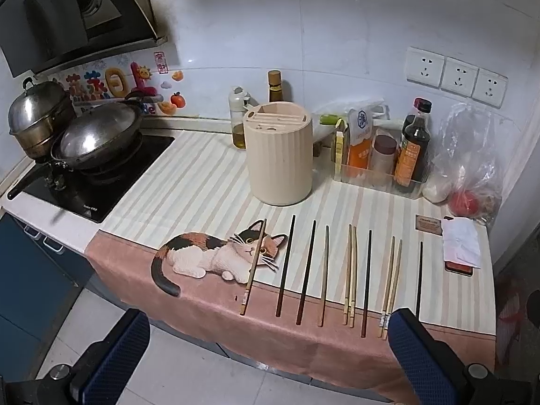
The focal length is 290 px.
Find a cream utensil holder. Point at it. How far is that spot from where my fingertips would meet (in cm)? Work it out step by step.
Where the fingertips would meet: at (267, 301), depth ~ 13.1 cm
Cream utensil holder: at (277, 128), depth ~ 55.0 cm
Forward = object depth - fingertip depth = 55.0 - 13.1 = 41.9 cm
Right of the fingertips ~ 2.0 cm
Down from the fingertips ~ -23.0 cm
Distance = sqrt(forward**2 + right**2 + down**2) = sqrt(41.9**2 + 2.0**2 + (-23.0)**2) = 47.8 cm
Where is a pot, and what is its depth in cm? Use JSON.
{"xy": [98, 135], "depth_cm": 72.8}
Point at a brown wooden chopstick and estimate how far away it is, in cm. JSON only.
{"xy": [293, 215], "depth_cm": 66.7}
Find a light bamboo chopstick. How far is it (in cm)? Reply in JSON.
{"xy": [243, 304], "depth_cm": 53.0}
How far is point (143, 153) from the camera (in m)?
0.889
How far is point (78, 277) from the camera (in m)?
1.312
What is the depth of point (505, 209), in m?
0.571
